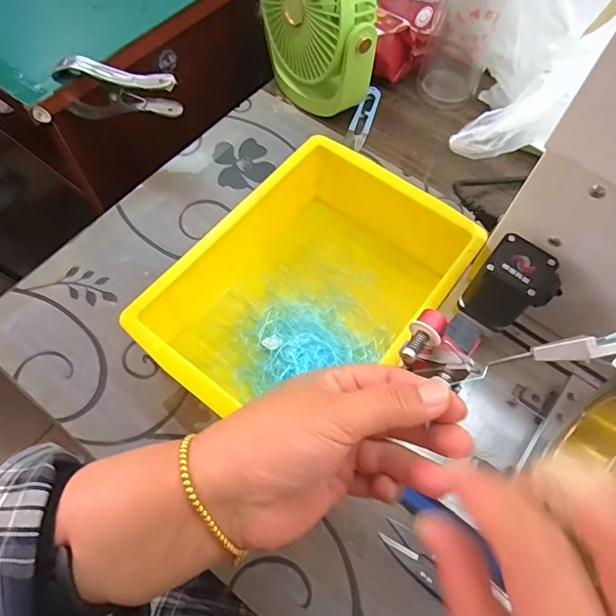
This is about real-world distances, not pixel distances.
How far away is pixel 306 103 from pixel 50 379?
0.387m

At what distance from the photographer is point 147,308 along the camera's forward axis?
0.342 meters

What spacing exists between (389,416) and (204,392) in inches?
6.21

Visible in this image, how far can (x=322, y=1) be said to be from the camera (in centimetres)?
43.3

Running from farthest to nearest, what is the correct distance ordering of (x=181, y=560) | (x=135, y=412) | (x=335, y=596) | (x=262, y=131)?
1. (x=262, y=131)
2. (x=135, y=412)
3. (x=335, y=596)
4. (x=181, y=560)

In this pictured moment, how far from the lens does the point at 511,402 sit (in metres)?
0.367

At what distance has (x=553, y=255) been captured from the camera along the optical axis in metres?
0.330

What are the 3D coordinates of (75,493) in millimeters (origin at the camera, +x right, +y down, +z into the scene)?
(-114, 91, 226)

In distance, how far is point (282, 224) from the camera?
0.432 meters

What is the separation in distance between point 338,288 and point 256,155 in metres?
0.186

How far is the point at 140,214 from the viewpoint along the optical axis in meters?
0.462

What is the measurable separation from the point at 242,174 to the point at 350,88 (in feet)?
0.470

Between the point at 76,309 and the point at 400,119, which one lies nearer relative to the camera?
the point at 76,309

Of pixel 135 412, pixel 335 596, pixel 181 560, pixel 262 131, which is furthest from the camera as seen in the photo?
pixel 262 131

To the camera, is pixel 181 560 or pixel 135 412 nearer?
pixel 181 560

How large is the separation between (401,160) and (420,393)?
347 millimetres

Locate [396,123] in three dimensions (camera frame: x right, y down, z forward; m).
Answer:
(0.102, -0.214, 0.534)

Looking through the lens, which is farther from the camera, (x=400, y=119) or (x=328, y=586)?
(x=400, y=119)

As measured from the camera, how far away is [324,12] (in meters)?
0.437

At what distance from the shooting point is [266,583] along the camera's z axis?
0.327 meters

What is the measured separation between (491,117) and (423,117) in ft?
0.502

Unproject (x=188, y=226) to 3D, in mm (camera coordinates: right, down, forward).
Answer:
(-119, -81, 459)

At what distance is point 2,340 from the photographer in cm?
40.7
